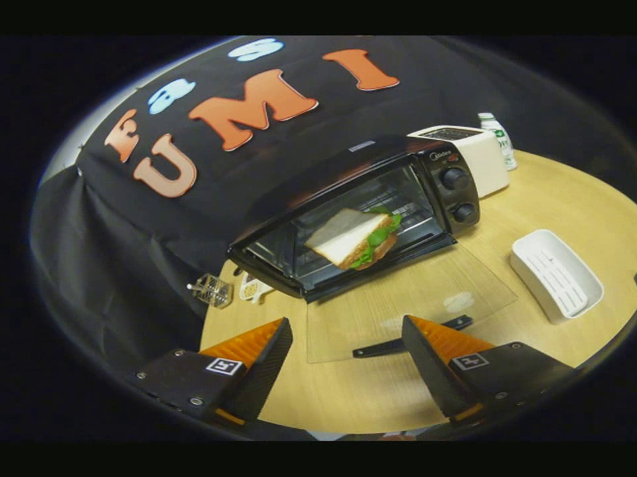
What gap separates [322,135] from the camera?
0.668m

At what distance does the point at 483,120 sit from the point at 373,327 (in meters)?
0.529

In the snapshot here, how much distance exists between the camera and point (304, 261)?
439 millimetres

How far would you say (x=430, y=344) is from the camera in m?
0.094

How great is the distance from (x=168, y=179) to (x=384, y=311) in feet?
3.126

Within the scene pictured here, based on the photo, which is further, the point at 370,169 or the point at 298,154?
the point at 298,154

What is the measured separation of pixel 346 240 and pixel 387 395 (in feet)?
0.827

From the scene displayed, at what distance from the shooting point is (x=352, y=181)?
0.248m

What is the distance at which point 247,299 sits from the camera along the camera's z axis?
1.850 ft

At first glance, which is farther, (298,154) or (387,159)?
(298,154)

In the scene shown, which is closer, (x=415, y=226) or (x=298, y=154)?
(x=415, y=226)

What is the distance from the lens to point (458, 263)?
27.1 cm

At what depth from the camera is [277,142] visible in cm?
68.4

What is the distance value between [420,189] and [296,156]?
567 millimetres

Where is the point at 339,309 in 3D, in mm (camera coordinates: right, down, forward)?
(34, 138, 352)

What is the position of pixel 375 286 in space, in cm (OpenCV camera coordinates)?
(9.4, 9.1, 34.1)

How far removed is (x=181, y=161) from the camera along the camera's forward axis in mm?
686
